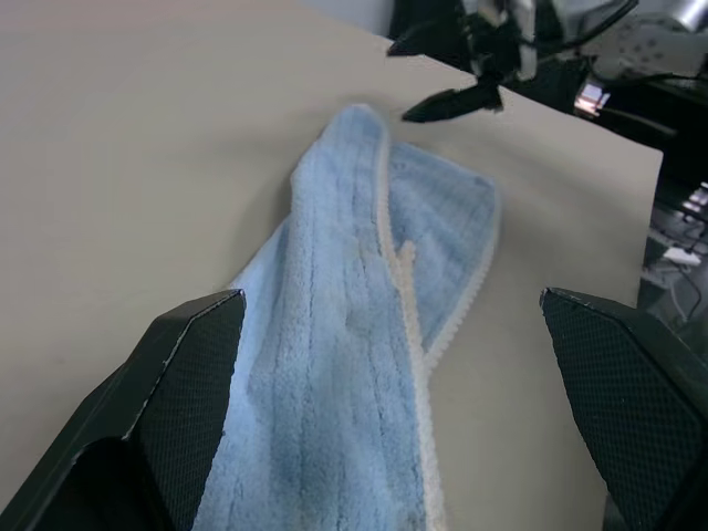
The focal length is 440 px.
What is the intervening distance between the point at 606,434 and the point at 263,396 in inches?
4.51

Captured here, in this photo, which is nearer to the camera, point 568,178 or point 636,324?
point 636,324

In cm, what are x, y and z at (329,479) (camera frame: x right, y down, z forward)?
(-0.8, 6.9, 14.1)

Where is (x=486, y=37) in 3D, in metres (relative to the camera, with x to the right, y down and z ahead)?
(0.094, -0.165, 0.309)

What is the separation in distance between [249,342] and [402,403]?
0.065 meters

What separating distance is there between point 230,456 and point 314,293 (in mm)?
79

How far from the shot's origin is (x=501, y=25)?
0.302 meters

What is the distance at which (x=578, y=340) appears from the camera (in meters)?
0.086

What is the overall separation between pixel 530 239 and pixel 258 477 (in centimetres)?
24.1

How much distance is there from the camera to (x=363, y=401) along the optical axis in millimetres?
166

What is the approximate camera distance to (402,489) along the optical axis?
0.479 ft

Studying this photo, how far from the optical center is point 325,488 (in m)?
0.139

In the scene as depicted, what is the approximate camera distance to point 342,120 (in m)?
0.354

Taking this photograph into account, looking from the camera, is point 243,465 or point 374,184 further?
point 374,184

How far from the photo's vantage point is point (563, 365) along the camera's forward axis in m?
0.094

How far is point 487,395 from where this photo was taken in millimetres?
195

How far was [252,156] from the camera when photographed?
12.14 inches

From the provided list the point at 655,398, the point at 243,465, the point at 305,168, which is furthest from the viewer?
the point at 305,168

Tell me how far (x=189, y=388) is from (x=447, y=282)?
187mm

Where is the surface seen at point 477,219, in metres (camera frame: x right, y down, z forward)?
(0.085, -0.033, 0.302)

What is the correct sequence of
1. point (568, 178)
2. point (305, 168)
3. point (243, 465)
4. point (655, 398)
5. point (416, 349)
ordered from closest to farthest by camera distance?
point (655, 398)
point (243, 465)
point (416, 349)
point (305, 168)
point (568, 178)

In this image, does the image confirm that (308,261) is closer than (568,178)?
Yes

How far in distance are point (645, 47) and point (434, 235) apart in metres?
0.214
